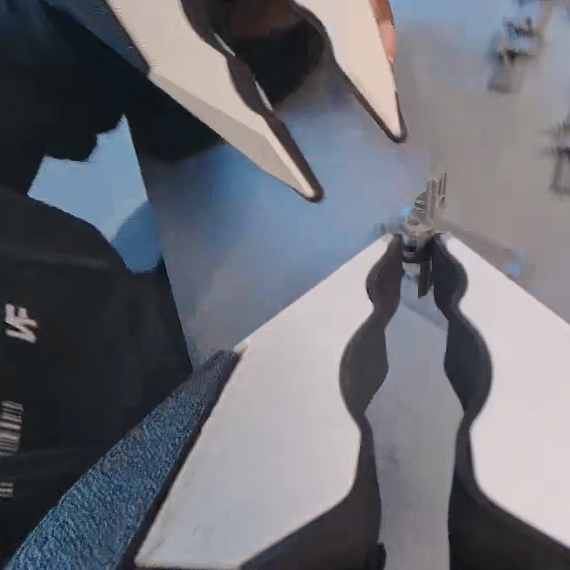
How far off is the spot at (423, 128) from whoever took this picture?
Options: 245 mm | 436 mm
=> 245 mm
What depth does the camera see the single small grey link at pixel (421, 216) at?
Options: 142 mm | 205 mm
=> 142 mm
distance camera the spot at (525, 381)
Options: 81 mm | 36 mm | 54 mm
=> 81 mm
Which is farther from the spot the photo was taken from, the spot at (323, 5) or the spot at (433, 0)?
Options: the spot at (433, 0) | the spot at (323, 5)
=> the spot at (433, 0)
